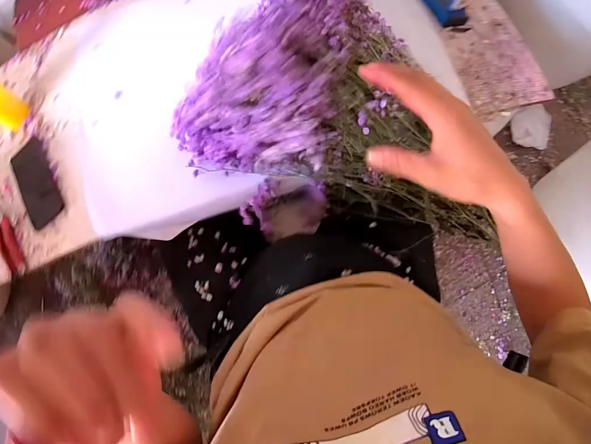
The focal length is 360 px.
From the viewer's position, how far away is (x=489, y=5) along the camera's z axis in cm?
58.4

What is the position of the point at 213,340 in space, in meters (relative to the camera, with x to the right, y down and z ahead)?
(-0.127, 0.183, 0.519)

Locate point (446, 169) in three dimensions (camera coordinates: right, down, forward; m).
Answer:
(0.123, -0.044, 0.271)

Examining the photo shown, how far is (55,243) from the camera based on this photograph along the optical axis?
47.6cm

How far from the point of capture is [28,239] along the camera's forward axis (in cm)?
47.5

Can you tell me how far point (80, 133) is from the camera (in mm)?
497

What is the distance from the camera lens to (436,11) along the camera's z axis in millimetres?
547

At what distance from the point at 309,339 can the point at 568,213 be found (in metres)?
0.940

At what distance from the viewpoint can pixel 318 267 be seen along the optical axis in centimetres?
44.8

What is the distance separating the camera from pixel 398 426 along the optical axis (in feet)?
0.677

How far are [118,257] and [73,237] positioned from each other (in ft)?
1.887

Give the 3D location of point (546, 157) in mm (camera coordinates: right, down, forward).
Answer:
(1092, -301, 1252)

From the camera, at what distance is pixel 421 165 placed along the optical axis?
0.280 metres

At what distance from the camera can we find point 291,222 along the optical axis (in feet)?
2.214
